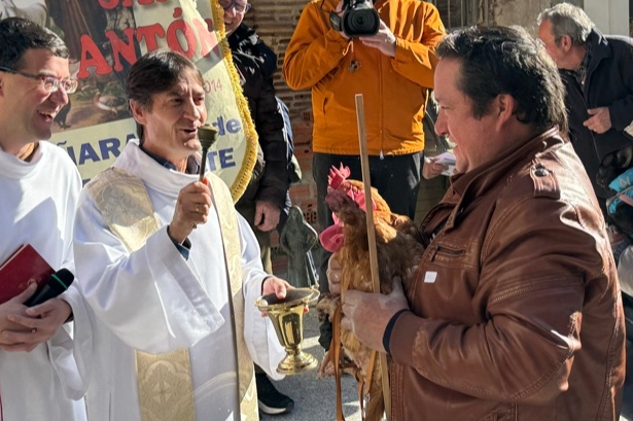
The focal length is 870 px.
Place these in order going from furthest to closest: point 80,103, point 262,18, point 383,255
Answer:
point 262,18, point 80,103, point 383,255

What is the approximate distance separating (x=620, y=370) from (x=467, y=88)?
0.79 metres

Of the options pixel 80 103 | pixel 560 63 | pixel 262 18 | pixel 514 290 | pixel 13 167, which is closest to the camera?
pixel 514 290

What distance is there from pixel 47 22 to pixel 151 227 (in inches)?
79.8

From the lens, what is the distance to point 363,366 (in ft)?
7.99

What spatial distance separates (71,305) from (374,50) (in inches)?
112

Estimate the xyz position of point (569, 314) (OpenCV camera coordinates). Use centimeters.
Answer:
(55, 22, 189)

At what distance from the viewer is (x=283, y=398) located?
16.0 feet

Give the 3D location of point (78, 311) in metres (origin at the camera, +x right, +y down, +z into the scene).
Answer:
(-0.78, 0.33, 2.84)

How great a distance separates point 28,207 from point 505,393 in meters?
1.83

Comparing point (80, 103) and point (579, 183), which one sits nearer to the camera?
point (579, 183)

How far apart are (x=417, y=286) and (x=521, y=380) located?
0.37 m

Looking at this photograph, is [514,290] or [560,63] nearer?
[514,290]

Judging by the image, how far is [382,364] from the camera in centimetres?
229

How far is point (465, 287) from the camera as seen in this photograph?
2026 millimetres

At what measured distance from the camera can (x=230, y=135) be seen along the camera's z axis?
14.9ft

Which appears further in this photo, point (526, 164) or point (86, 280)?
point (86, 280)

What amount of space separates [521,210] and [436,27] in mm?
3573

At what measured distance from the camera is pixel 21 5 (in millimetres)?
4373

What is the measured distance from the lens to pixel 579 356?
2.06 meters

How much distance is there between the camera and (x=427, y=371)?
202cm

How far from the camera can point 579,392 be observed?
2071 mm

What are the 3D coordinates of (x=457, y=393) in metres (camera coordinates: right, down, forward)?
(0.33, 0.43, 2.05)
